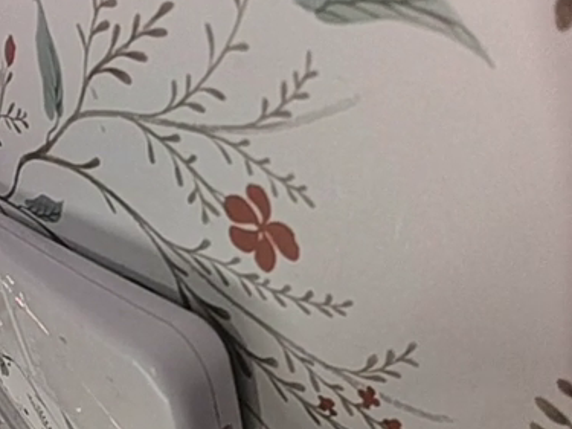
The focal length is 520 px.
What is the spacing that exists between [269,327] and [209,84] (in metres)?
0.041

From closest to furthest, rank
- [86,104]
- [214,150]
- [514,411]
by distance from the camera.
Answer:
[514,411] < [214,150] < [86,104]

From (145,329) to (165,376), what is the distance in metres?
0.010

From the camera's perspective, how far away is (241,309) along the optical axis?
0.090 meters

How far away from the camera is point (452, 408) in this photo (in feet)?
0.217

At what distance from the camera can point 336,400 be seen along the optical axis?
0.268 ft

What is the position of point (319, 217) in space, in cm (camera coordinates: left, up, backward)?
(-0.5, 0.0, -7.1)

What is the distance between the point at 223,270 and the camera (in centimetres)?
9.0

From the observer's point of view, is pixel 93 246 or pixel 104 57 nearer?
pixel 104 57

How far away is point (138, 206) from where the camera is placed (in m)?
0.101

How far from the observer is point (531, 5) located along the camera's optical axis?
0.044m

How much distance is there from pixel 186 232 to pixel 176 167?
12mm

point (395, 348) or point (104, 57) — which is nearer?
point (395, 348)

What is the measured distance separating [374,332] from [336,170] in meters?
0.023

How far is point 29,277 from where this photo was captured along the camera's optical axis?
4.51 inches

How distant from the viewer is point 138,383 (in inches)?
3.42

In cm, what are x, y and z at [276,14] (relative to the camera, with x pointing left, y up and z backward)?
(0.1, 2.6, -6.4)

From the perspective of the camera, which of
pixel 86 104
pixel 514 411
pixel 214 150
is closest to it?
pixel 514 411

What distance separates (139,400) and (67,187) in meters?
0.058

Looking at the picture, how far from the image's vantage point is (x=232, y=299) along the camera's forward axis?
91 millimetres

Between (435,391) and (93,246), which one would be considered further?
(93,246)

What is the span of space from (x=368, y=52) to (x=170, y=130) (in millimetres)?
41

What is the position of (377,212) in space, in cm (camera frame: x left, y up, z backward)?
(-1.1, 0.0, -6.4)
